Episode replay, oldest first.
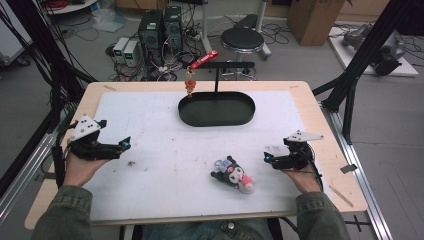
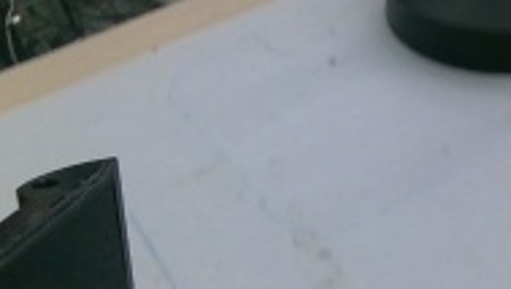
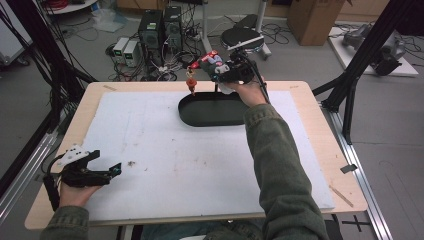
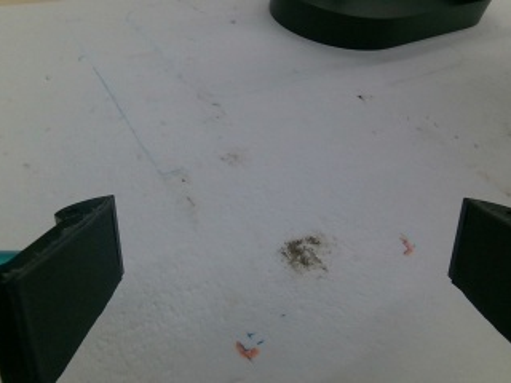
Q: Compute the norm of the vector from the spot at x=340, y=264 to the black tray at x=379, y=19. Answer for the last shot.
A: 9.7 inches.
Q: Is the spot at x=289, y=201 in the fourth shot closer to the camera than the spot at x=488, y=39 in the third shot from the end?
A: Yes.
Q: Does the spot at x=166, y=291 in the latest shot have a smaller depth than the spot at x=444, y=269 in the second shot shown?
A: Yes.
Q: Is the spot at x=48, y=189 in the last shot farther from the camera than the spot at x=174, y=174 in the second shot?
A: No.
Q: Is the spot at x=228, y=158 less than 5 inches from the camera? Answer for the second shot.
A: No.
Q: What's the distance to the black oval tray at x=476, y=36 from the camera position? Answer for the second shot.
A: 12.0 inches.
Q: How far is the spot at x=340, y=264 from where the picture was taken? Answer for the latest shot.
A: 6.7 inches.
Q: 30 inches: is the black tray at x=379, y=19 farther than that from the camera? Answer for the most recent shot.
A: No.
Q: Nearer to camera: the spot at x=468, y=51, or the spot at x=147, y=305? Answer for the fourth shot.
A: The spot at x=147, y=305.
